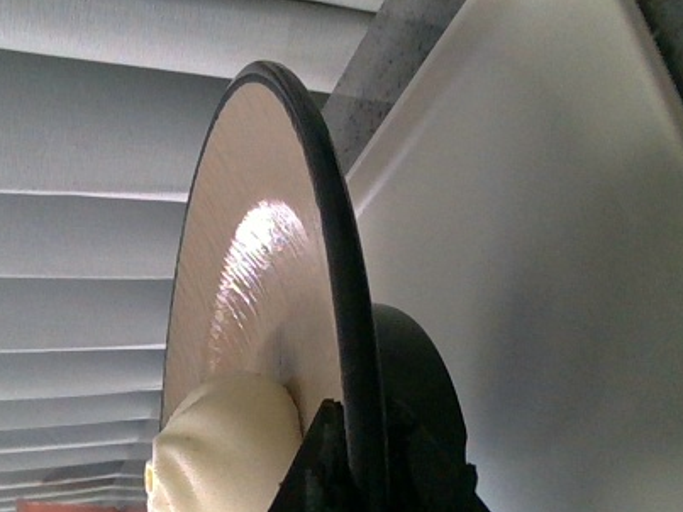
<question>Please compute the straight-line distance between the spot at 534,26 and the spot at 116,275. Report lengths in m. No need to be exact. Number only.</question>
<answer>0.36</answer>
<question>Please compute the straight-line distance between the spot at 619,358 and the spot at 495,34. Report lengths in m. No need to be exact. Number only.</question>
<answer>0.09</answer>
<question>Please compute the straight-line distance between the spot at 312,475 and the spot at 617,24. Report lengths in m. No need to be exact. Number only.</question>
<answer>0.12</answer>
